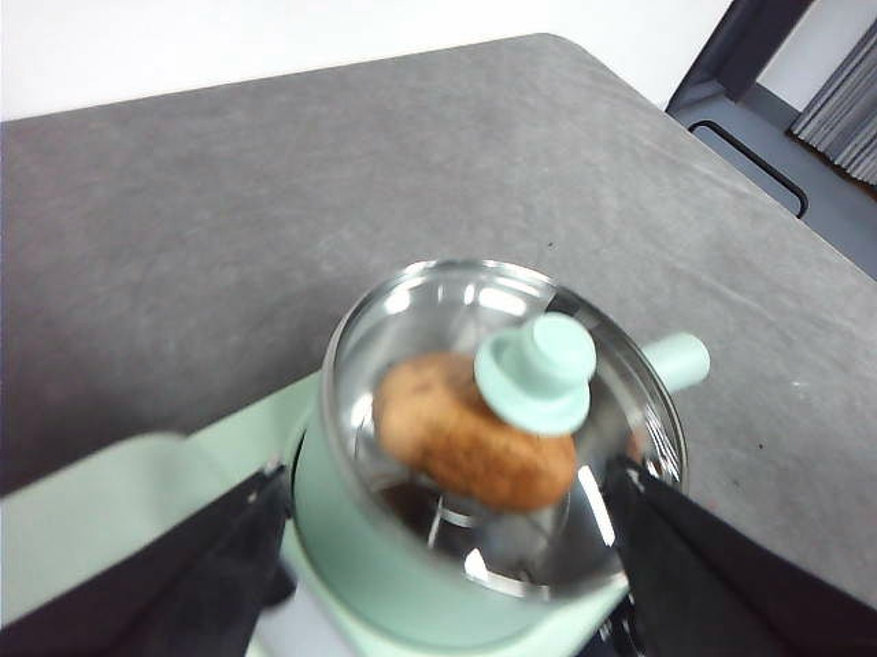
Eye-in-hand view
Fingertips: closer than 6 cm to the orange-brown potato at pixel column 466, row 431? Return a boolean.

false

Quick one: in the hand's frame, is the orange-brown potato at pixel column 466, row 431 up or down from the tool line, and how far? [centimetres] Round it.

down by 5 cm

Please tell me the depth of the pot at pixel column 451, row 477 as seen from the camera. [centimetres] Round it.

~24 cm

